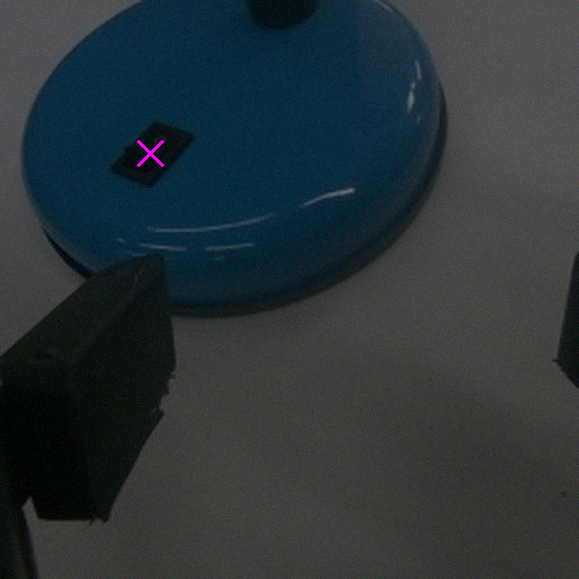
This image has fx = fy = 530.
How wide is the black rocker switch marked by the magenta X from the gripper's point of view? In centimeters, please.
about 2.0 centimetres

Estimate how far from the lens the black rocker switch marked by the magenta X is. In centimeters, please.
about 15.2 centimetres

